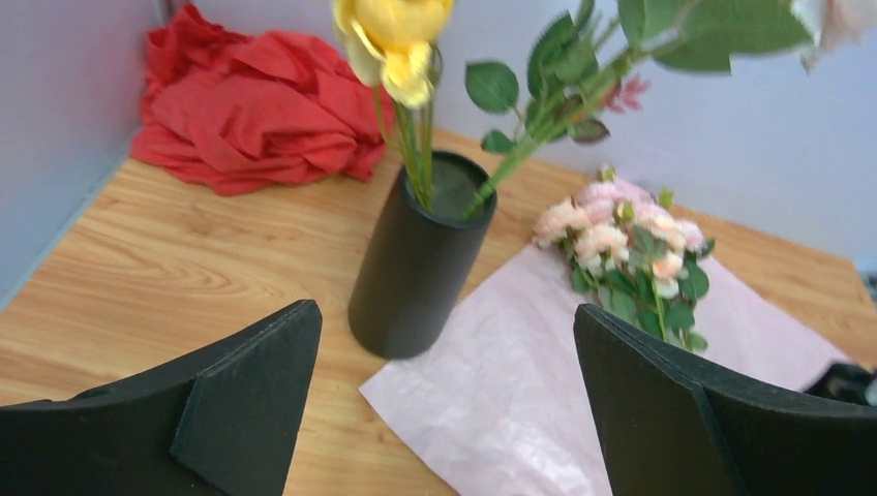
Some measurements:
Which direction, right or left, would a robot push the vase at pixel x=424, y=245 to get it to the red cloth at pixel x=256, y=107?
Left.
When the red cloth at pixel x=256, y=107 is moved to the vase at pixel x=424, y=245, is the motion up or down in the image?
Down.
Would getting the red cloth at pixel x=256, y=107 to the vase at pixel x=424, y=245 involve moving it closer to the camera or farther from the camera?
Closer.
